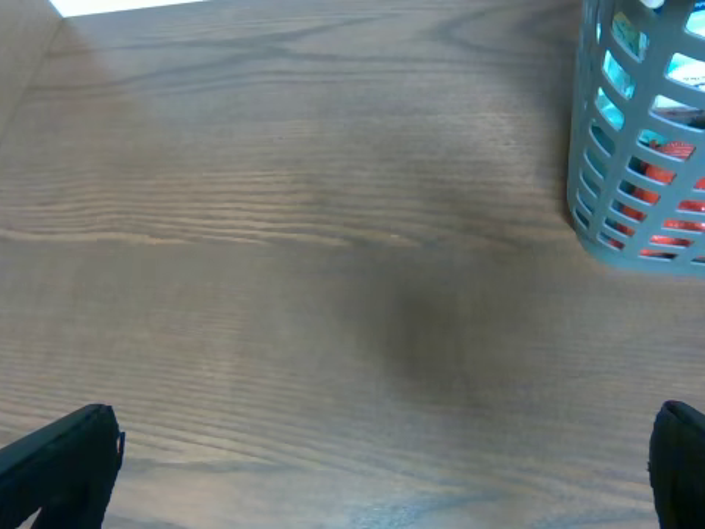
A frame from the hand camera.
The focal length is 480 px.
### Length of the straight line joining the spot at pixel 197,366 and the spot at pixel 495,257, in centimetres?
26.1 cm

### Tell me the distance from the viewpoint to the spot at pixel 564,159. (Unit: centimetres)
41.1 cm

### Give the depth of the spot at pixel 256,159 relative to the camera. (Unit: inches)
18.9 in

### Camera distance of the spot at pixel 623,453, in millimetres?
311 mm

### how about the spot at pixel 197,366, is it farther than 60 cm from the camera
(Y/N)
N

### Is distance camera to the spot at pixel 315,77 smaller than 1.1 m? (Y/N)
Y

